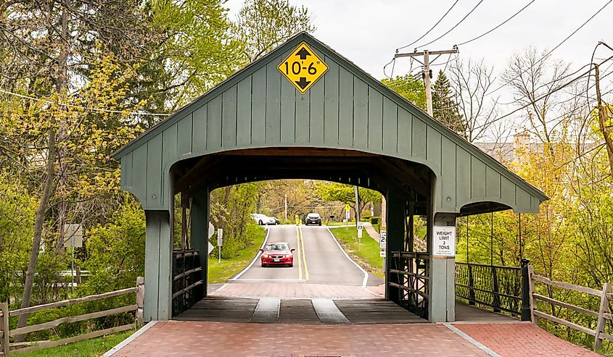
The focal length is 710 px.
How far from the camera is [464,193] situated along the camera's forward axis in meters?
13.3

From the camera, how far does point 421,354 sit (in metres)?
10.1

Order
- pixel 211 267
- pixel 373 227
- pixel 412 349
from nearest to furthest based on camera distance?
pixel 412 349
pixel 211 267
pixel 373 227

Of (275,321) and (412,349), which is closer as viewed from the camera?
(412,349)

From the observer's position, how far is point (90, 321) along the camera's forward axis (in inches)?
678

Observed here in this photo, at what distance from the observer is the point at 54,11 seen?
14844mm

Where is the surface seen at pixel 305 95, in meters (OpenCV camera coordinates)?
(-0.01, -1.51, 13.03)

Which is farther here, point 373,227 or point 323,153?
point 373,227

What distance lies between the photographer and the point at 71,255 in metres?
20.5

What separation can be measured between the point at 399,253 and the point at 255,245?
131 feet

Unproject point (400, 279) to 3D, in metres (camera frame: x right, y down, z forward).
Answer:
(2.34, 2.50, 17.69)

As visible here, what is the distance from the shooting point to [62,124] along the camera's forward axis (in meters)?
16.4

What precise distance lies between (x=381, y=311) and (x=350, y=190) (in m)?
50.6

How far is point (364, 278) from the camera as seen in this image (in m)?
35.1

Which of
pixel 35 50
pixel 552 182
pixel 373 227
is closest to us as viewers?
pixel 35 50

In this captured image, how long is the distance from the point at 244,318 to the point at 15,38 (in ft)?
22.3

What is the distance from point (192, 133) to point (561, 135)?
9.41 meters

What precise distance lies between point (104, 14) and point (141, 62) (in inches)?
308

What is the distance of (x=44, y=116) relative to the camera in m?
16.7

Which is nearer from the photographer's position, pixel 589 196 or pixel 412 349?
pixel 412 349

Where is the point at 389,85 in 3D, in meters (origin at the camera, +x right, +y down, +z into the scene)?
(5.97, -6.64, 50.94)

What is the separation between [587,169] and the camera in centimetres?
1523

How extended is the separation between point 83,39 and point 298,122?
32.5 ft
